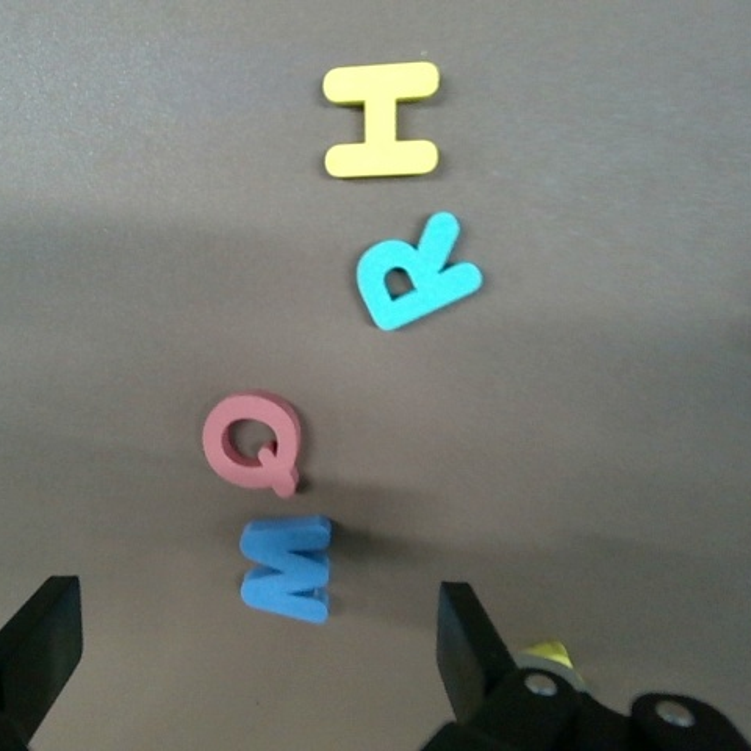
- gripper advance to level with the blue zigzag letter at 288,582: 46 mm
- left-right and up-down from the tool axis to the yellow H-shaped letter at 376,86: 32 mm to the right and 143 mm up
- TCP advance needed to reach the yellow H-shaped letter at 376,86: 15 mm
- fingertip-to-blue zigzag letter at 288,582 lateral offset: 7 mm to the right
